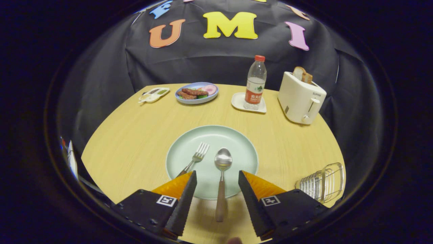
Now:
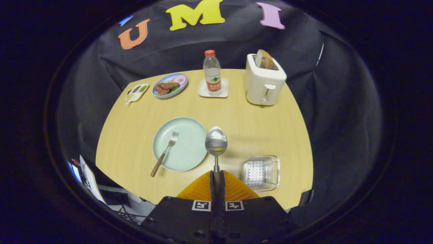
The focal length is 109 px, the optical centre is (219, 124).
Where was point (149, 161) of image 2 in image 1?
[155, 179]
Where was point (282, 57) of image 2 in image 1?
hidden
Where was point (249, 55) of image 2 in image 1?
[286, 72]
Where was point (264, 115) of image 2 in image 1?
[303, 135]
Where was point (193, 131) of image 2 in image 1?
[233, 145]
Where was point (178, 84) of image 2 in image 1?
[206, 93]
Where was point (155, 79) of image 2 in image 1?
[178, 85]
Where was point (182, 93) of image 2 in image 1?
[211, 102]
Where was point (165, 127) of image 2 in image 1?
[191, 134]
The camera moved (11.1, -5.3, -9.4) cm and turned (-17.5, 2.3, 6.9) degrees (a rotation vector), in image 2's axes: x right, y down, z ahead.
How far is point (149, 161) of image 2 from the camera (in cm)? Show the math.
Match in image 1: (155, 179)
Lens distortion: too large to triangulate
Depth by eye ≈ 31.3 cm
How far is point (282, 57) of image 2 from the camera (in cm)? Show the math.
Match in image 1: hidden, so can't triangulate
Depth by eye ≈ 49.9 cm
